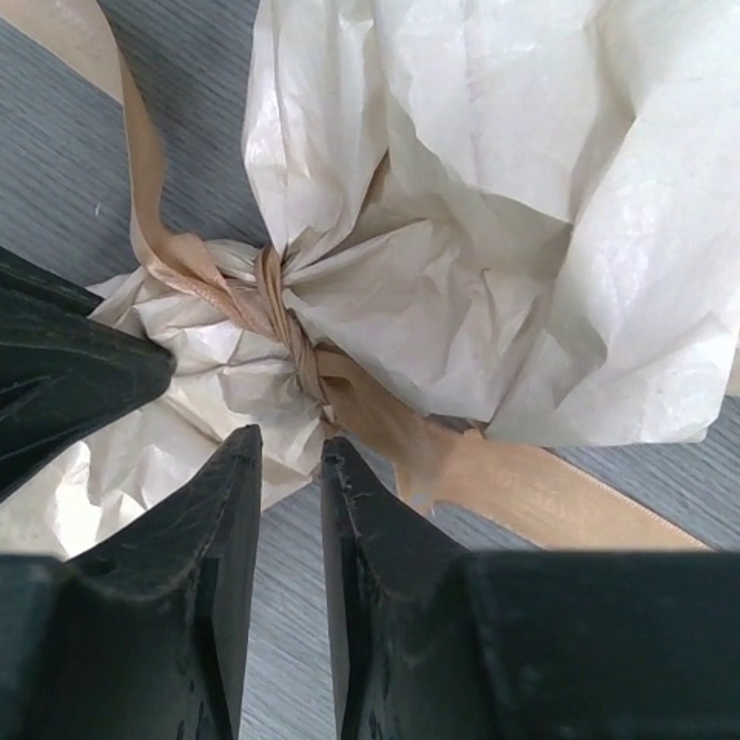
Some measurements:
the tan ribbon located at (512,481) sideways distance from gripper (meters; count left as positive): -0.065
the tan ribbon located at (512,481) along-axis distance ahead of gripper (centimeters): 1.7
